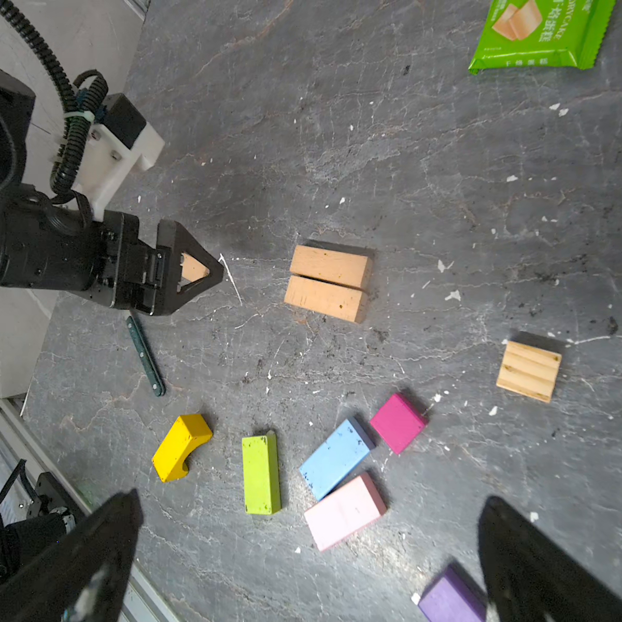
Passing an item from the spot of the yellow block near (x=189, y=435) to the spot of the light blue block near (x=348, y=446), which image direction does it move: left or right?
Right
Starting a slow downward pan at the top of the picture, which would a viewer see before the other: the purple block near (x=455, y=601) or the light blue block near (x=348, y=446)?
The light blue block
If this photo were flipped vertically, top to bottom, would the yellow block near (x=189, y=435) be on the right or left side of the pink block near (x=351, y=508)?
Left
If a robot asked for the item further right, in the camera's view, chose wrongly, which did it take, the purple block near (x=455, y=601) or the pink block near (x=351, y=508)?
The pink block
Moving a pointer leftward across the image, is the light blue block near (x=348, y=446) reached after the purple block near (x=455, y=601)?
Yes
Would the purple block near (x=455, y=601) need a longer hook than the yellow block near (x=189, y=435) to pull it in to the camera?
No
